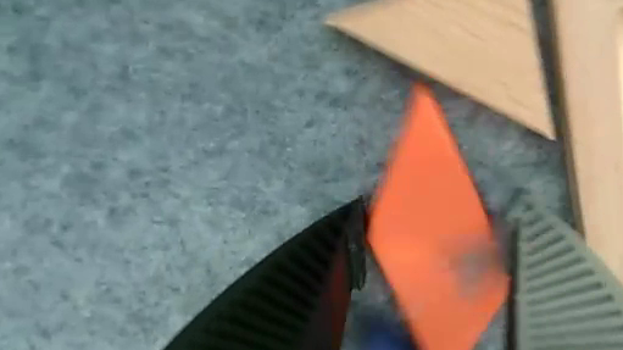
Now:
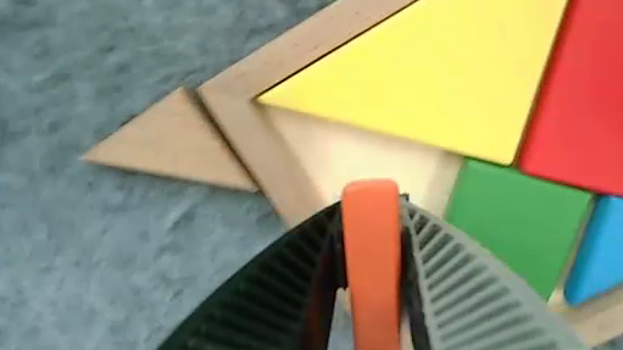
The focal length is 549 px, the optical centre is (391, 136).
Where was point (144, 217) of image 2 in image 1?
[369, 121]
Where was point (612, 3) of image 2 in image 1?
out of view
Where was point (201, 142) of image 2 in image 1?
[517, 47]
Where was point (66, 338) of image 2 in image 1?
[206, 240]
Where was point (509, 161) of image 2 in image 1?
out of view
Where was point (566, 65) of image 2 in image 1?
out of view
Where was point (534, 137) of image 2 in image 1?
out of view
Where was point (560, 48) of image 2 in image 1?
out of view
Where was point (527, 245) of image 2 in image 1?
out of view
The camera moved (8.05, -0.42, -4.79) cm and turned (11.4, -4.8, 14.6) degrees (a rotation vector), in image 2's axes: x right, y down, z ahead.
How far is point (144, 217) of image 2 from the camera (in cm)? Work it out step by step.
Same point in image 1: (369, 121)
Lens distortion: small
Without the rotation = (369, 121) rotated by (-11.4, 4.8, -14.6) degrees = (426, 230)
Parallax in x = 426 - 144 = 282 px
Pixels from centre = 426 - 391 = 35 px
Depth = (focal length * move right - pixels from centre * move ahead) / parallax = (549 * 8.05 - 35 * (-4.79)) / 282 = (4419.45 - (-167.65)) / 282 = 4587.1 / 282 = 16.3 cm
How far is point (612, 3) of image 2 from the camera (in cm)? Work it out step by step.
Same point in image 1: out of view, so can't triangulate
Depth ≈ 13.5 cm
